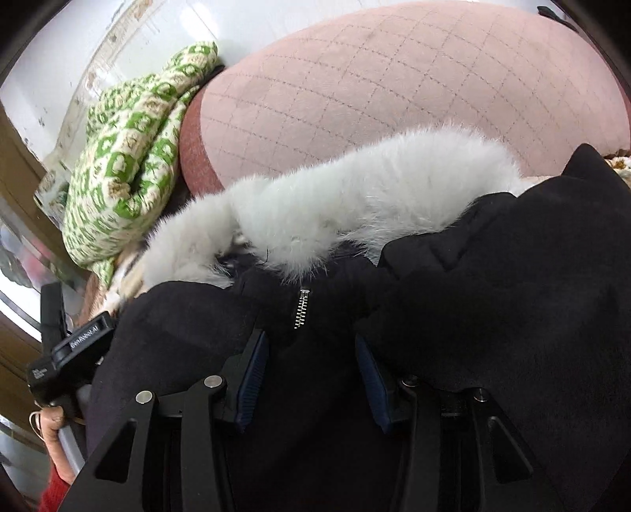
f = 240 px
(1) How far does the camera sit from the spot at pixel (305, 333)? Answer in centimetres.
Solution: 12.3 centimetres
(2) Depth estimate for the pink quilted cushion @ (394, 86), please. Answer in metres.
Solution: 0.158 metres
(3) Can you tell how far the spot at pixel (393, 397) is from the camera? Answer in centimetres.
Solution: 6.8 centimetres
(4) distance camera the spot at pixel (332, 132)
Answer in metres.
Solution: 0.196 metres
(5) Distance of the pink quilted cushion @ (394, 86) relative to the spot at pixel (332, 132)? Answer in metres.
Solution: 0.074 metres
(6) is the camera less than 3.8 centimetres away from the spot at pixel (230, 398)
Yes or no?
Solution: no
